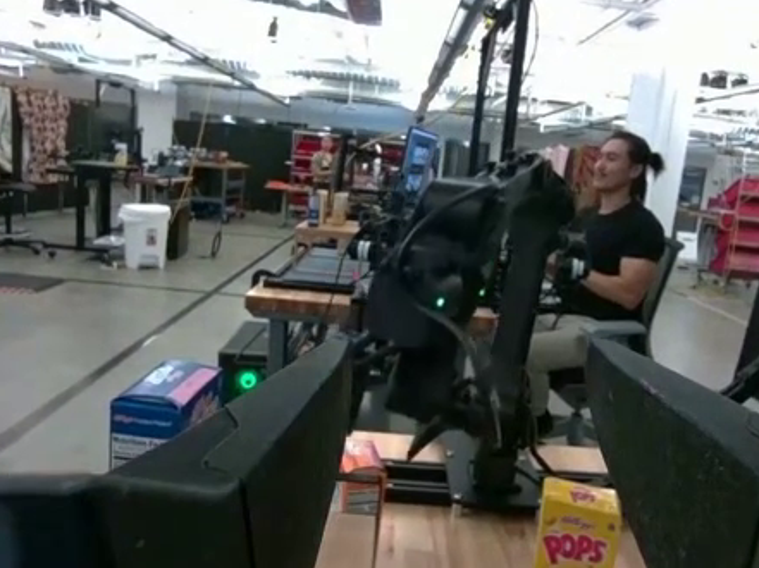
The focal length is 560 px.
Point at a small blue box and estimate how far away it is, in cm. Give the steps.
Location: (174, 396)
Edge pixels: (111, 434), (219, 369)
Span in the image = sqrt((219 - 111)^2 + (434 - 369)^2) = 126 px
Real span ≈ 7.7 cm
Distance = focal length * real span / span in the image = 560 * 7.7 / 126 = 34.2 cm
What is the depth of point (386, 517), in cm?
68.4
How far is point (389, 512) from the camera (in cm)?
69.2
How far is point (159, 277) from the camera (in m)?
5.04
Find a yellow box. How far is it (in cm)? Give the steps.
Location: (580, 508)
Edge pixels: (539, 525), (620, 532)
Span in the image = sqrt((620 - 539)^2 + (532 - 525)^2) = 81 px
Real span ≈ 7.6 cm
Distance = focal length * real span / span in the image = 560 * 7.6 / 81 = 52.5 cm
